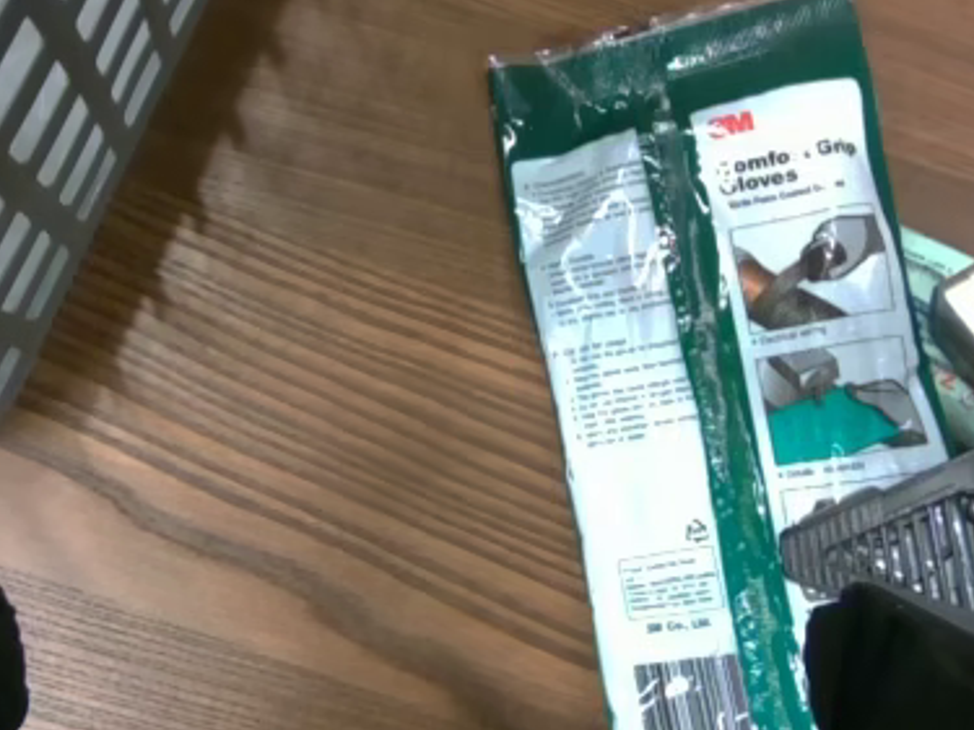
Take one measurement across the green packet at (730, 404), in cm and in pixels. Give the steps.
True span ~ 13.4 cm
Endpoints: (561, 436), (923, 368)
Apparent span = sqrt((923 - 561)**2 + (436 - 368)**2) = 368 px
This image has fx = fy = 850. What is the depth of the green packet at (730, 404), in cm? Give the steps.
Depth = focal length * true span / apparent span = 850 * 13.4 / 368 = 31.0 cm
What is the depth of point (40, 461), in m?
0.311
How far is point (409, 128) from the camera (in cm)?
33.8
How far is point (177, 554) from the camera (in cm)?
31.0
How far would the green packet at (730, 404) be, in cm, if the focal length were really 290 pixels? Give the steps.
Depth = focal length * true span / apparent span = 290 * 13.4 / 368 = 10.6 cm
